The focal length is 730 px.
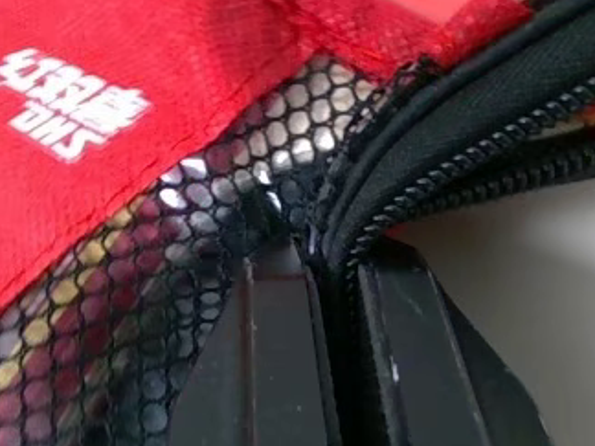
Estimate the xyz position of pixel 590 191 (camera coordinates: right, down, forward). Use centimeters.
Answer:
(3.6, -0.4, 9.0)

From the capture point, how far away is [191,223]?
10.0 cm

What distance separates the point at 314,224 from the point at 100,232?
0.034m

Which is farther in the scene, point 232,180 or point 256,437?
point 232,180

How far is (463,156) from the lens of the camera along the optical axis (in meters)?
0.079

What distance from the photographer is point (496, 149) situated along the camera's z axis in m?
0.080

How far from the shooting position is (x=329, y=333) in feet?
0.261

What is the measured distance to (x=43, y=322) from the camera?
4.06 inches

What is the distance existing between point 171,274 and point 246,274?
20mm

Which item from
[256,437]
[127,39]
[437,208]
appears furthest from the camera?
[127,39]

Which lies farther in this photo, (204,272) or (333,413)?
(204,272)

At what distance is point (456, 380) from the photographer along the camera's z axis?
0.068 m

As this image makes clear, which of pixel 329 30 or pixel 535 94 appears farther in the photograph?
pixel 329 30

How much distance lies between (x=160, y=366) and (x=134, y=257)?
0.016 metres

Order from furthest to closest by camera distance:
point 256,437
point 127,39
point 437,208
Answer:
point 127,39 → point 437,208 → point 256,437

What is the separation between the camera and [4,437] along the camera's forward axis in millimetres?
100

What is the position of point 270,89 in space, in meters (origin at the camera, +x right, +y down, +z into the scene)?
(-0.004, -0.018, 0.099)

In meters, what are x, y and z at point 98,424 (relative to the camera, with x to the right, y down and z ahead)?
(-0.027, 0.027, 0.097)

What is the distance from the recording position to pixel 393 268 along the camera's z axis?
79mm

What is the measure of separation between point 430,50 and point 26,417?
7.3cm

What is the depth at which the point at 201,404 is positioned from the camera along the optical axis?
0.066 meters
